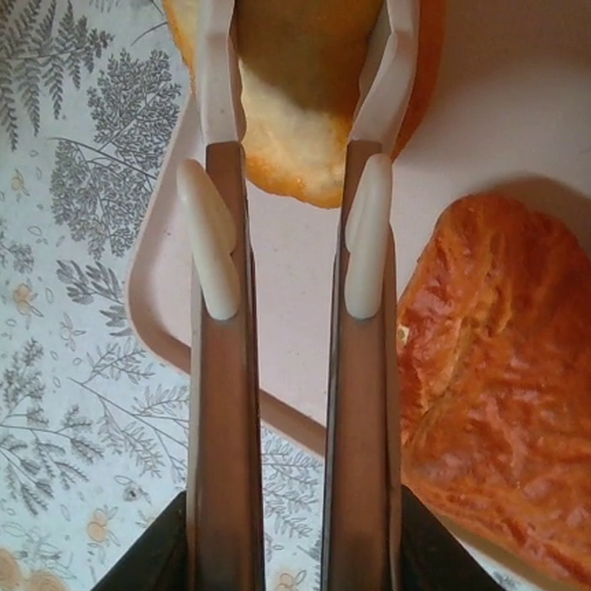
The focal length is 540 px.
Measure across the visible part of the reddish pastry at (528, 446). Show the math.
Actual size ~ 13.0 cm
Edge pixels: (451, 205), (572, 584)
Size in the image = sqrt((572 - 451)**2 + (584 - 205)**2) = 398 px
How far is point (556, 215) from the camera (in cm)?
18.9
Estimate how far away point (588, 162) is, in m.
0.184
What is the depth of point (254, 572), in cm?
7.5
